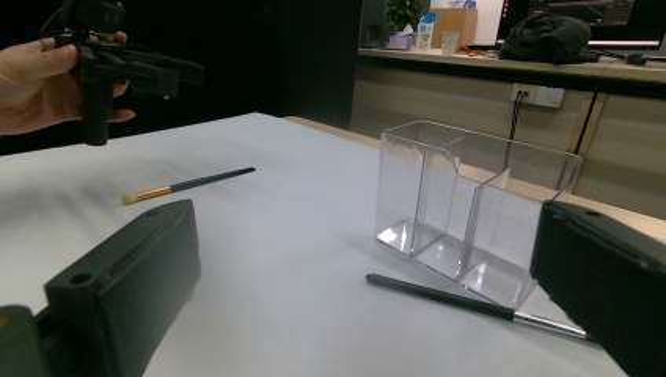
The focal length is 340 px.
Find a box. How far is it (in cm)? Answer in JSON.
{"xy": [468, 183], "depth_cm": 22.6}
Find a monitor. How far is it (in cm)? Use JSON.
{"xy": [627, 21], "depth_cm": 133.0}
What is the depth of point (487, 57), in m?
1.44
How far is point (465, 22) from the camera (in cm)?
198.3
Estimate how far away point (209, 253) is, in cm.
28.8
